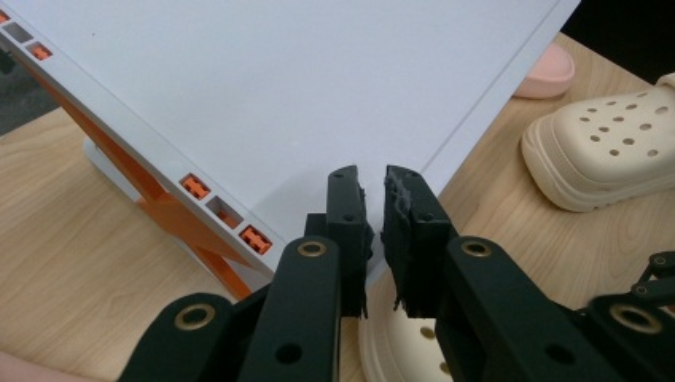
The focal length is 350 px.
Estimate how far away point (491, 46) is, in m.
0.17
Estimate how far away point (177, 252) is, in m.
0.27
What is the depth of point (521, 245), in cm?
31.1
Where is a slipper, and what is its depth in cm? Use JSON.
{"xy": [599, 147], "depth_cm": 29.3}
